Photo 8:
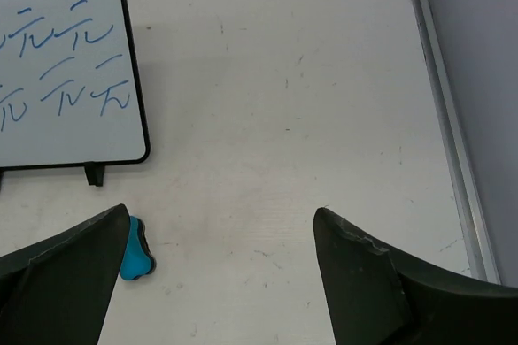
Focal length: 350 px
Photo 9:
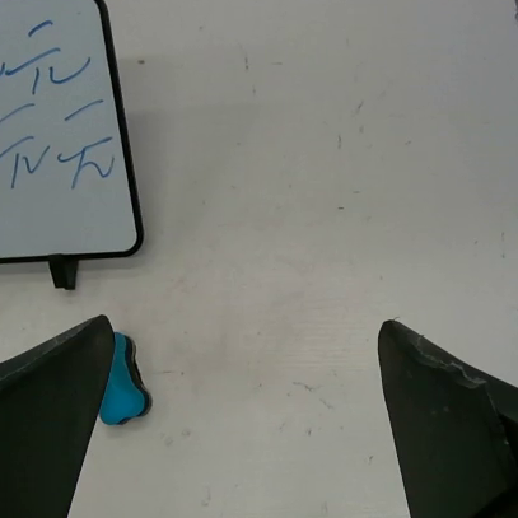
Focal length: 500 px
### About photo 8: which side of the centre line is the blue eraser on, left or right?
left

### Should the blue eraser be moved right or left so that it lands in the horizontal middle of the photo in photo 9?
right

